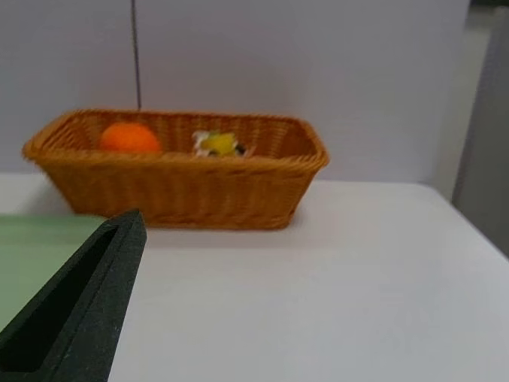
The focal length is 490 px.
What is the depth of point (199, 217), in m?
0.501
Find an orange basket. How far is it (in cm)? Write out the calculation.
Position in the image: (238, 193)
Opposite edges: (38, 165), (314, 174)
Size in pixels = sqrt((314 - 38)^2 + (174 - 165)^2) = 276 px
Real size: about 25.2 cm
Depth = focal length * real size / size in pixels = 490 * 25.2 / 276 = 44.7 cm
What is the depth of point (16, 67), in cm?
57.1
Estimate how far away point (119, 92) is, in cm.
59.5
